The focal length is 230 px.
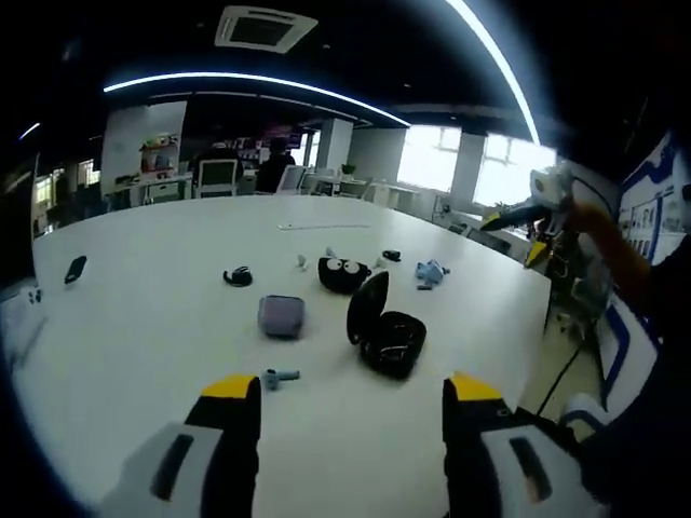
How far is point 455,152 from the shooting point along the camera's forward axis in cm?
428.7

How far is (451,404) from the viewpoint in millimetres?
84

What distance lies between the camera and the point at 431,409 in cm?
16.1

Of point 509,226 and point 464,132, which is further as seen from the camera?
point 464,132

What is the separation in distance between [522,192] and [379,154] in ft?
12.93

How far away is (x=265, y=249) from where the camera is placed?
16.10 inches

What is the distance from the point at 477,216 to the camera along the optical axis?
7.677 ft

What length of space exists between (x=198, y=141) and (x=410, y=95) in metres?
5.17

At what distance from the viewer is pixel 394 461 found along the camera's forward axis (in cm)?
11.7

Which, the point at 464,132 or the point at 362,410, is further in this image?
the point at 464,132

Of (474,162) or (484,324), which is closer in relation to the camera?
(484,324)

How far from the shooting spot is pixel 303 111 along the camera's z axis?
5.07m

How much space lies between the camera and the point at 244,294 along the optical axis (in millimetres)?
271

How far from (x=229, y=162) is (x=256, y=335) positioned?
2576mm

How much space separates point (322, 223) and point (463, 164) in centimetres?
493.5

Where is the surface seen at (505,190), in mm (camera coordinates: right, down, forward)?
(3156, -1696, 3640)

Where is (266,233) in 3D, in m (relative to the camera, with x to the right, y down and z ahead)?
(-0.196, -0.092, 0.496)

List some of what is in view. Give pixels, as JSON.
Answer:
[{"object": "wall board", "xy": [659, 205]}]
